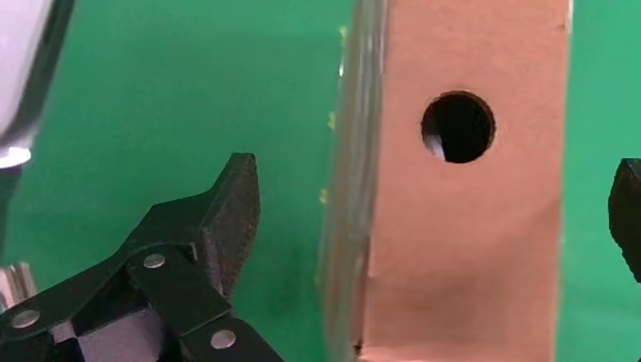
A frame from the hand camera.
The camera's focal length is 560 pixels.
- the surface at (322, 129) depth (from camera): 399 millimetres
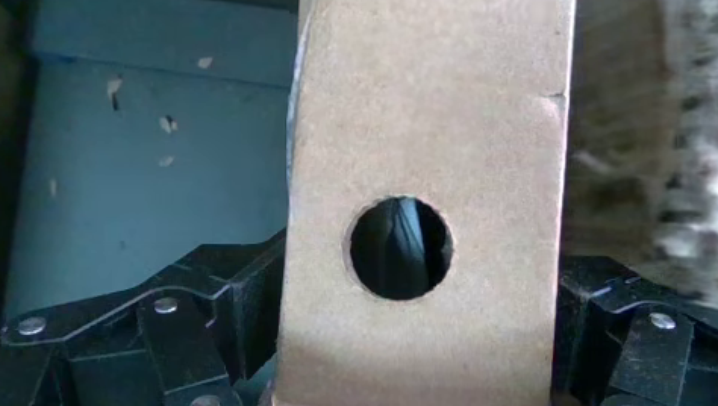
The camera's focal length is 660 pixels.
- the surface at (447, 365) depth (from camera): 119 millimetres
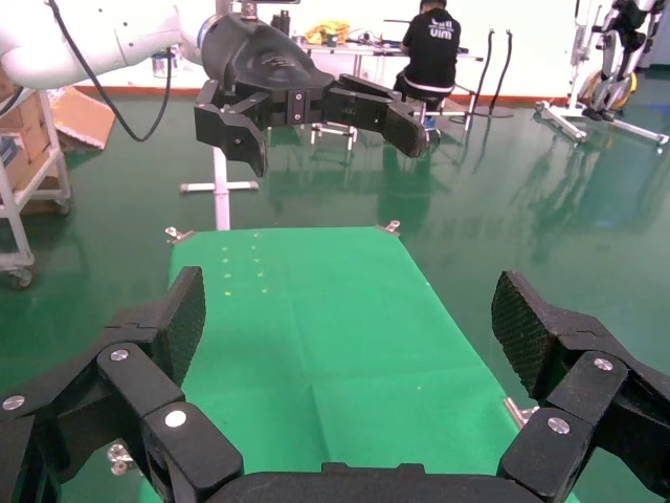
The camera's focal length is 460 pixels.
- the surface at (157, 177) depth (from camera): 3352 millimetres
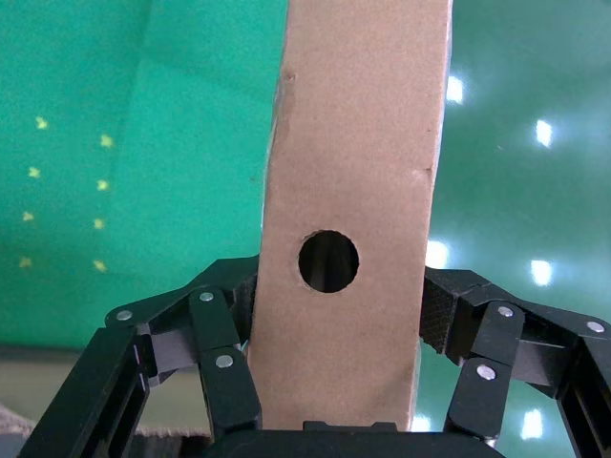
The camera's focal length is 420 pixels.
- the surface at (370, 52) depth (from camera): 125 millimetres
